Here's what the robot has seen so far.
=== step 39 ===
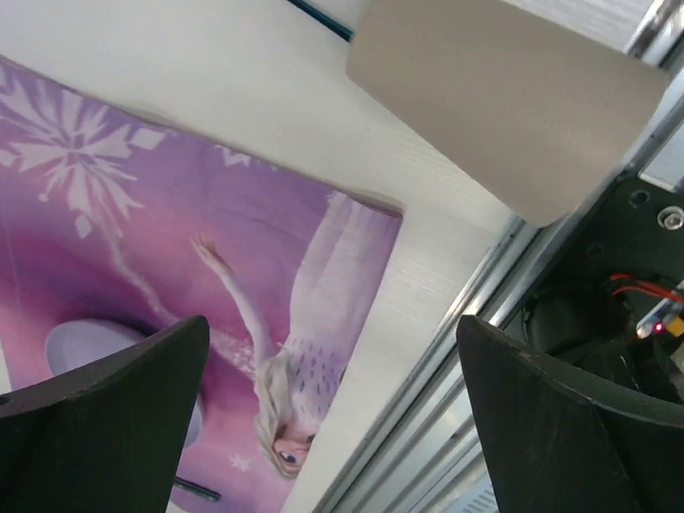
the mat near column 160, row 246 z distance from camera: 372 mm
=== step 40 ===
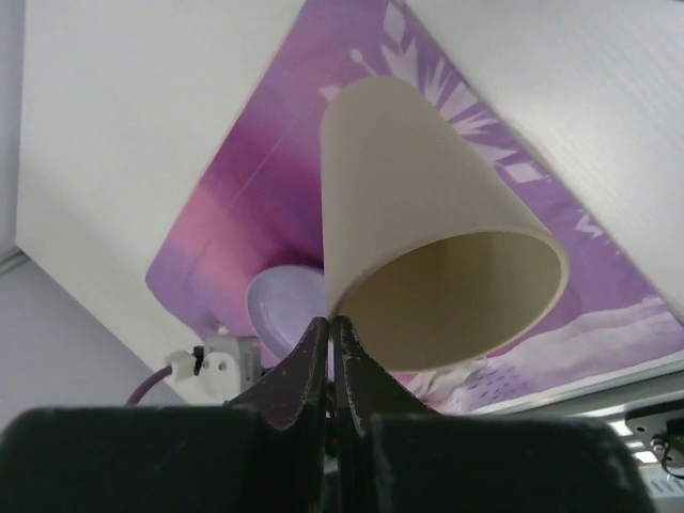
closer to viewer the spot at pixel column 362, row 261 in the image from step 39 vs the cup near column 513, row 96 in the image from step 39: The cup near column 513, row 96 in the image from step 39
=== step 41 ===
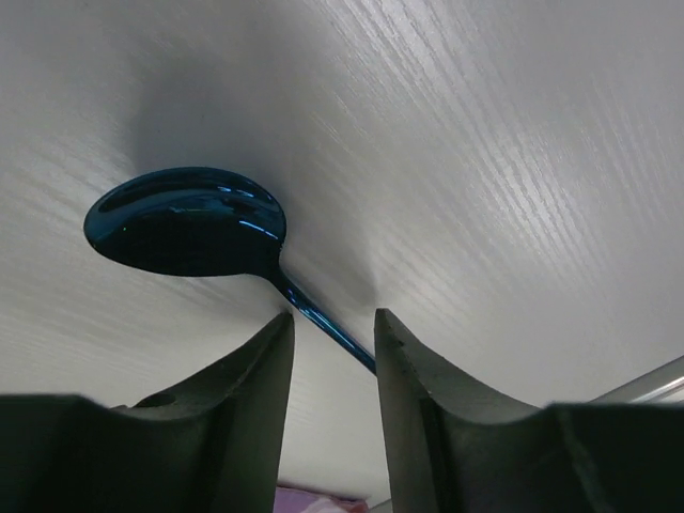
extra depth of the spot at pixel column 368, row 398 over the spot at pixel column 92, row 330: 63 mm
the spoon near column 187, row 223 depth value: 98 mm
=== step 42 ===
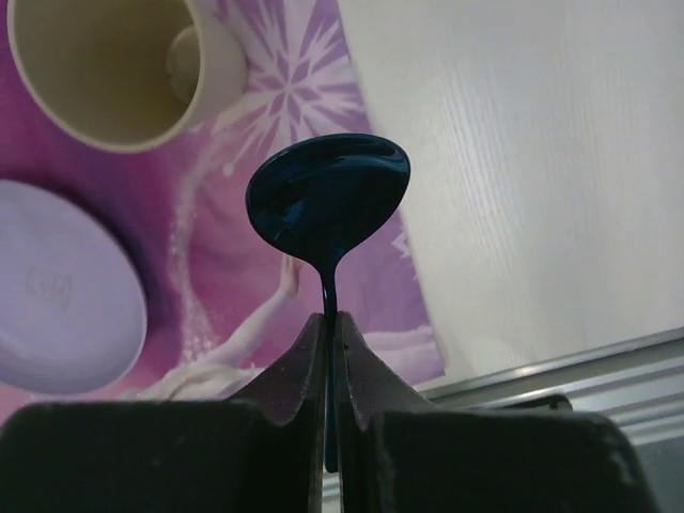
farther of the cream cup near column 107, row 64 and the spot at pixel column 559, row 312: The spot at pixel column 559, row 312
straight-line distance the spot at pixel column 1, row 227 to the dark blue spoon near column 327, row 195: 363 mm
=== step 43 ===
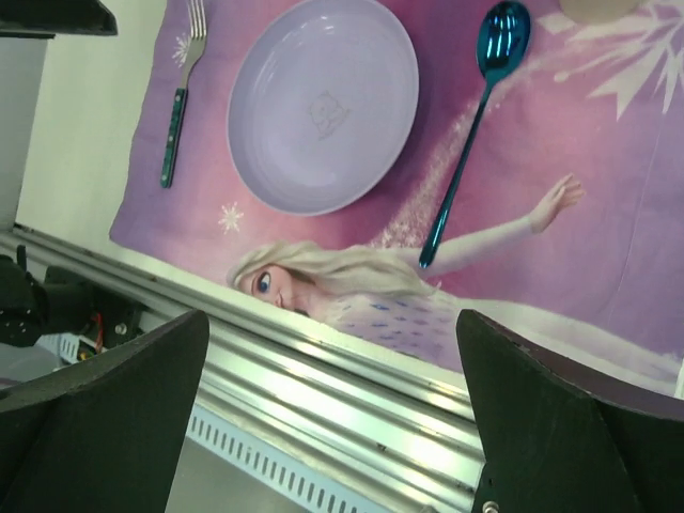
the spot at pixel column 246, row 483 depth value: 421 mm
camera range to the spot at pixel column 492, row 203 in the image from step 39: 274 mm
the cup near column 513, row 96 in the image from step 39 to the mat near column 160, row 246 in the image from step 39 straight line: 311 mm
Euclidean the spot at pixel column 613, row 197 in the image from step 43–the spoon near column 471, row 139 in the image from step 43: 110 mm
